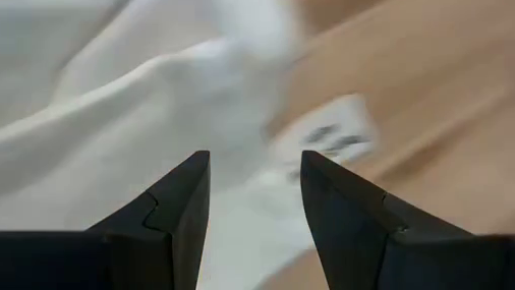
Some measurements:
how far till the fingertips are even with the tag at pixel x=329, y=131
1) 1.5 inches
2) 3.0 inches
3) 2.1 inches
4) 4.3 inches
3
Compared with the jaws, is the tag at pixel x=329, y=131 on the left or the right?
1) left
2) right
2
